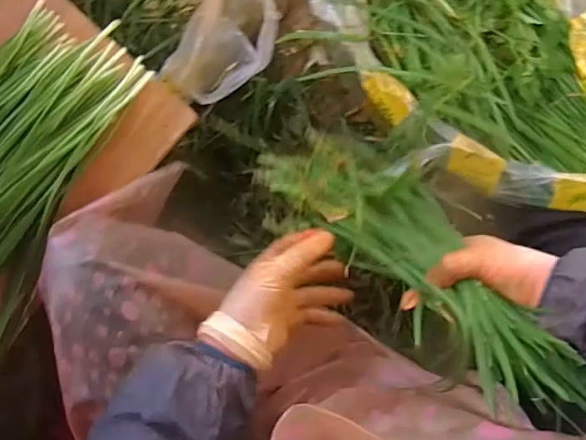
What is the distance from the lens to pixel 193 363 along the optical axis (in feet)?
1.194

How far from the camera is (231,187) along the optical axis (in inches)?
30.67

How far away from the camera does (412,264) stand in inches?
16.73

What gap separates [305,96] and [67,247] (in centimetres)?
53.0

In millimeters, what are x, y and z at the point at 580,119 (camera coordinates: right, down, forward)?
(379, -128, 595)

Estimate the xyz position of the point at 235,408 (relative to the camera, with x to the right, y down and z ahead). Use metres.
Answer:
(-0.046, 0.144, 0.372)

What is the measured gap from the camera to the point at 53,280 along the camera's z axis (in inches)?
16.27

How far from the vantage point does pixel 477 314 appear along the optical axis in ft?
1.203

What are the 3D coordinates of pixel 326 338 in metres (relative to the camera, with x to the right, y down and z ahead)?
(0.031, 0.114, 0.485)

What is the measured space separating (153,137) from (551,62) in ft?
1.664

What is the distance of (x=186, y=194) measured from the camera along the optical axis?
0.796m

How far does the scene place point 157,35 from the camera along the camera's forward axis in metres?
0.785

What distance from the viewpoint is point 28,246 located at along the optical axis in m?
0.495

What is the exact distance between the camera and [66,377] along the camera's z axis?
1.317ft
